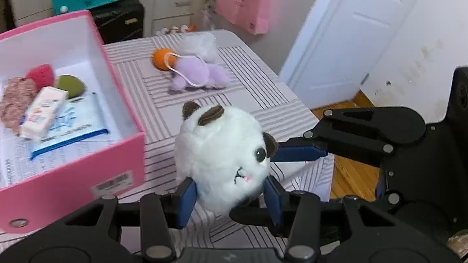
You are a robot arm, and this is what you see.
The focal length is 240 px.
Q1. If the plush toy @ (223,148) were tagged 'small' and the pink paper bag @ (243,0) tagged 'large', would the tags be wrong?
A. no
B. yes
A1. A.

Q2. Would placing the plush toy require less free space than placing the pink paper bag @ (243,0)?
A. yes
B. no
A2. A.

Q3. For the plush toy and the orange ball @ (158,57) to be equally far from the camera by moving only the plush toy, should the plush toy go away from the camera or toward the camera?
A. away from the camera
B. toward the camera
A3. A.

